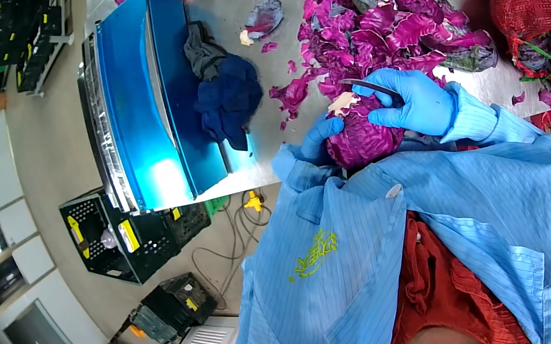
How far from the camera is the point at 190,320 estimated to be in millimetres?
1607

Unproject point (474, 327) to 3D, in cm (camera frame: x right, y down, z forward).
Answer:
(12.7, 10.9, 10.9)

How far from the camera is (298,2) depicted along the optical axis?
0.47 m

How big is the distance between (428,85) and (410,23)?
23.6 cm

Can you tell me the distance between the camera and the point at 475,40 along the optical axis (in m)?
0.35

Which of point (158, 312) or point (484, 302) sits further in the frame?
point (158, 312)

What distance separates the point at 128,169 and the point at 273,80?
1.279 ft

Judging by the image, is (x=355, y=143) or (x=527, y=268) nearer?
(x=527, y=268)

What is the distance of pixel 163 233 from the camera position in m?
0.98

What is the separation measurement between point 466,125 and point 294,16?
1.397 feet

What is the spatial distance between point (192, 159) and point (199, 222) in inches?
29.19

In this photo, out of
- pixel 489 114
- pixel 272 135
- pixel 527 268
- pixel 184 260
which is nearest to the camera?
pixel 527 268

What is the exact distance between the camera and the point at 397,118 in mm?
267

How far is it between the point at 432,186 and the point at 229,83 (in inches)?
17.29

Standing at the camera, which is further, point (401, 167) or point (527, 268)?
point (401, 167)

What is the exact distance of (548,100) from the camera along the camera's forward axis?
0.32 metres

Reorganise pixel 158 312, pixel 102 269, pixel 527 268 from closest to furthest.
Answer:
1. pixel 527 268
2. pixel 102 269
3. pixel 158 312

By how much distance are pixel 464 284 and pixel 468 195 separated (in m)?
0.10

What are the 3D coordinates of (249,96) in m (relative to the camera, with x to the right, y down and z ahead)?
(-0.058, -0.161, 0.532)

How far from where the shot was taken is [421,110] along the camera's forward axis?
0.812 ft

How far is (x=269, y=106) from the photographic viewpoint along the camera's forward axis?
1.835ft

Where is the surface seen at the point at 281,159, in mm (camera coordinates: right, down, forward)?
(9, -18, 373)

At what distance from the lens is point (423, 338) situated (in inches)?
5.23
